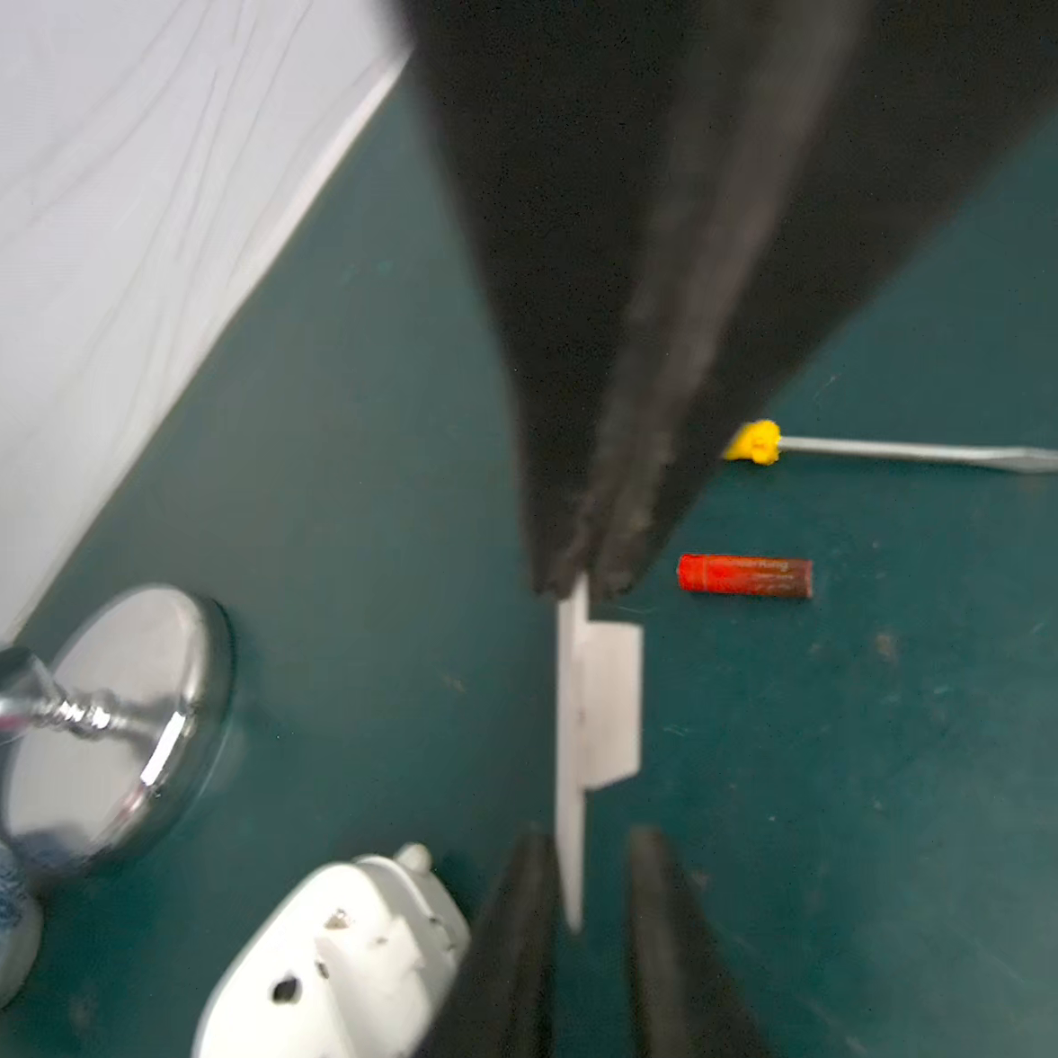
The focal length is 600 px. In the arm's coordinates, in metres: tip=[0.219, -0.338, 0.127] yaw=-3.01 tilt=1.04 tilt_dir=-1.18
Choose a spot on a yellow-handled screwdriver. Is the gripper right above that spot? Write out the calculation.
Yellow-handled screwdriver: at (1024, 458)
Spot straight below the gripper: (747, 879)
Gap right in the image: about 0.108 m
Gap up in the image: about 0.115 m
Image right, in the arm's axes = (cos(yaw), sin(yaw)) = (cos(-3.01), sin(-3.01)) = (-0.991, -0.131)
Image up, in the arm's axes = (-sin(yaw), cos(yaw)) = (0.131, -0.991)
Move = gap right * image right + gap up * image up = 0.108 * (-0.991, -0.131) + 0.115 * (0.131, -0.991) = (-0.092, -0.128) m
Target = tip + move = (0.219, -0.338) + (-0.092, -0.128) = (0.127, -0.466) m
Distance to move = sqrt((-0.092)^2 + (-0.128)^2) = 0.158 m
Lined up (within 0.02 m)? 0.158 >= 0.02, so no
